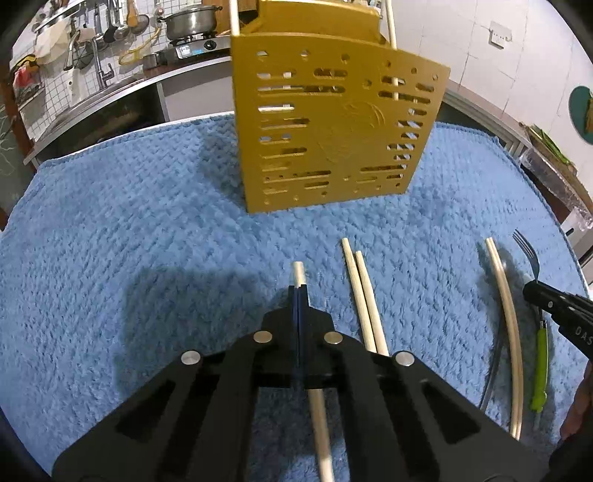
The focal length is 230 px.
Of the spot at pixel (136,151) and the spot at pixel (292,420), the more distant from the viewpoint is the spot at pixel (136,151).
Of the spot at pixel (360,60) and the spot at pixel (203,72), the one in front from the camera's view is the spot at pixel (360,60).
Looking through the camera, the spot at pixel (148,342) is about 11 cm away.
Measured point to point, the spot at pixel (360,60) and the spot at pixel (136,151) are 28 cm apart.
